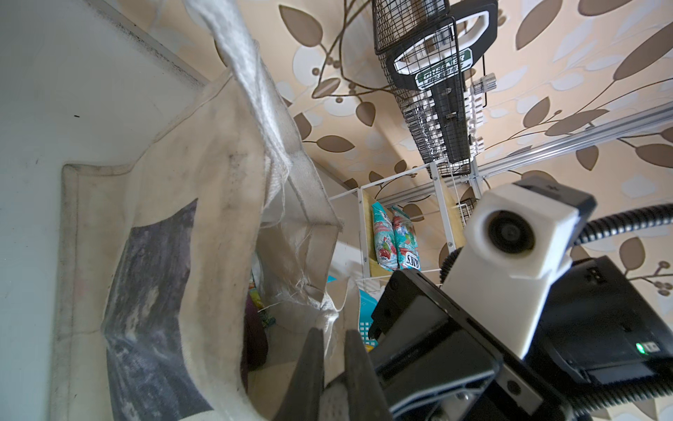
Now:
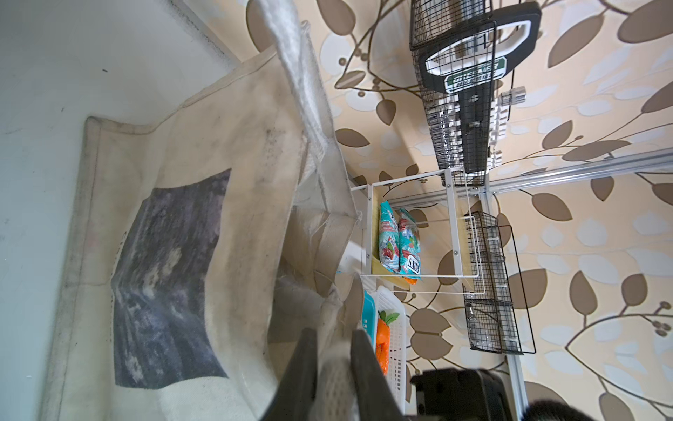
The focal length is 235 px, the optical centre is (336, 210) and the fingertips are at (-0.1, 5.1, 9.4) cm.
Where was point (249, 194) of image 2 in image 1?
[216, 222]
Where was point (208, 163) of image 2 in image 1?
[180, 195]
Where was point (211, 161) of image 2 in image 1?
[183, 193]
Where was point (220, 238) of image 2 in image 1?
[190, 271]
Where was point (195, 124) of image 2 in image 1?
[168, 160]
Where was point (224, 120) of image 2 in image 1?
[191, 149]
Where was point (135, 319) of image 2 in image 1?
[125, 364]
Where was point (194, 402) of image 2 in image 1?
out of view
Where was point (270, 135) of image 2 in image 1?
[232, 160]
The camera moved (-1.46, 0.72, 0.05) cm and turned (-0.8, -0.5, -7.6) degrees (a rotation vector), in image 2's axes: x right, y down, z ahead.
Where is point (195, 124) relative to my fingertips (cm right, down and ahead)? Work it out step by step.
Match in image 1: (168, 160)
Lens distortion: small
Corrected for the turn = (168, 160) rotated by (0.8, 0.5, 7.6) degrees = (179, 135)
Disparity in x = 179 − 195 = -16 px
Pixels from centre = 179 − 336 = -157 px
Depth = (focal length × move right − pixels from centre × move ahead) ÷ disparity = (235 × (-1.46) − (-157) × 0.05) ÷ (-16) = (-343.1 − (-7.85)) ÷ (-16) = -335.25 ÷ (-16) = 21.0 cm
Right of the camera ≈ -12.7 cm
Down from the camera ≈ -7.2 cm
Offset = (right, down, depth) − fingertips = (-12.7, -7.2, 21.0) − (-0.1, 5.1, 9.4) = (-12.6, -12.3, 11.6) cm
Would the fingertips close on that exact spot? no
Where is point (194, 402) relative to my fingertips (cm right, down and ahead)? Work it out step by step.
Match in image 1: out of view, so can't triangulate
Depth ≈ 18.8 cm
Right of the camera ≈ -11.4 cm
Down from the camera ≈ 14.4 cm
Offset = (right, down, depth) − fingertips = (-11.4, 14.4, 18.8) − (-0.1, 5.1, 9.4) = (-11.3, 9.3, 9.4) cm
Would the fingertips close on that exact spot? no
